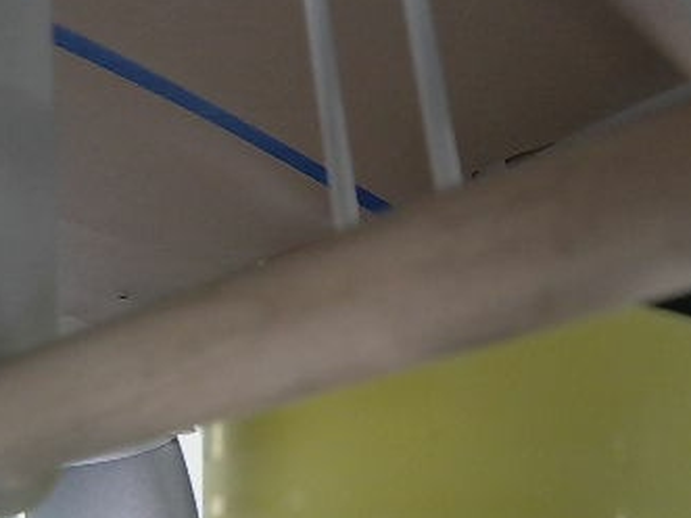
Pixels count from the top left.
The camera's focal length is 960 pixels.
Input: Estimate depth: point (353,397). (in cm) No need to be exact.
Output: I'd estimate 10 centimeters.
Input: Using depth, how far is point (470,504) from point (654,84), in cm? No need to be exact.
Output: That's roughly 33 centimeters.
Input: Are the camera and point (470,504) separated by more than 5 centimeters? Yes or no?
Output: Yes.
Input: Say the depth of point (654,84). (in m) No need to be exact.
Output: About 0.39 meters.
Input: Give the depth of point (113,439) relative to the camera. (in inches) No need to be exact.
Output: About 4 inches from the camera.
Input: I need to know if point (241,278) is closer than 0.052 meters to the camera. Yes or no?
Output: No.
